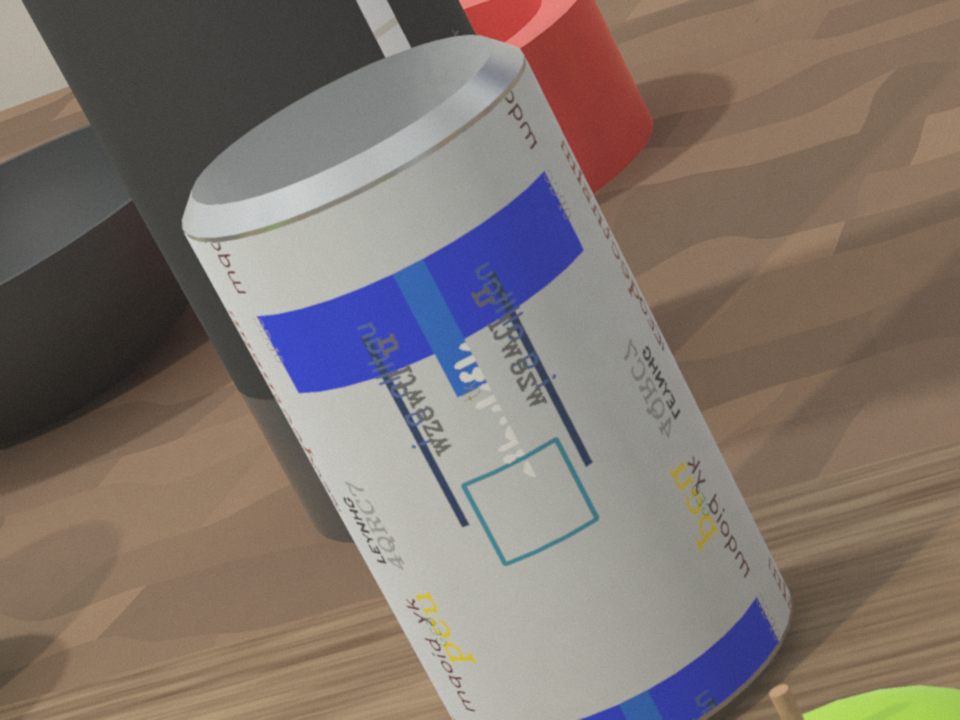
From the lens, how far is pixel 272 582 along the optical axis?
64.9 cm

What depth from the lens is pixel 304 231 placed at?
1.485 feet

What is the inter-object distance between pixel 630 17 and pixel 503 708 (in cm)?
50.3

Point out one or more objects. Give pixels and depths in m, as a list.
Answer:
- can (490, 395): 0.462 m

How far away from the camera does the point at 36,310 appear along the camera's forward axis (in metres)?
0.79

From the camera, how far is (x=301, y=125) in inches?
19.19

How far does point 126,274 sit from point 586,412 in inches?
14.10

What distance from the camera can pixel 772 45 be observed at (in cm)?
84.9

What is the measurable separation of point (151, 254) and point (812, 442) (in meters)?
0.29

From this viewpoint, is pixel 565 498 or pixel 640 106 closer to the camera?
pixel 565 498

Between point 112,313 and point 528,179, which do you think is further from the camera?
point 112,313

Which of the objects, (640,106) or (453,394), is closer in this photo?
(453,394)

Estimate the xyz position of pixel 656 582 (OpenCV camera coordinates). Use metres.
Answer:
(0.030, 0.038, 0.479)

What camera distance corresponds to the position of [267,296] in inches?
18.22

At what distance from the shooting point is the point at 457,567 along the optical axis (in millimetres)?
476

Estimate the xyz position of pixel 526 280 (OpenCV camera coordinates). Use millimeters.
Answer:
(8, -13, 461)

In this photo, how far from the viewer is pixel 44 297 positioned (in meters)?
0.79

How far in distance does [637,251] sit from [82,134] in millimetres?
261
